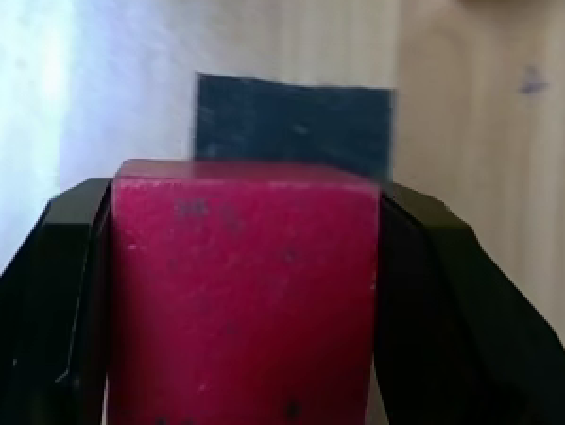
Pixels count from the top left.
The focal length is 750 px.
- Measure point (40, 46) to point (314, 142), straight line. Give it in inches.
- ~2.8 inches
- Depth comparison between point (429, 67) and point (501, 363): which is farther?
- Point (429, 67)
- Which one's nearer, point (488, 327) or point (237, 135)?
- Point (488, 327)
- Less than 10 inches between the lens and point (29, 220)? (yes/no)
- Yes
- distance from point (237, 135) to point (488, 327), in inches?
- ~4.0 inches
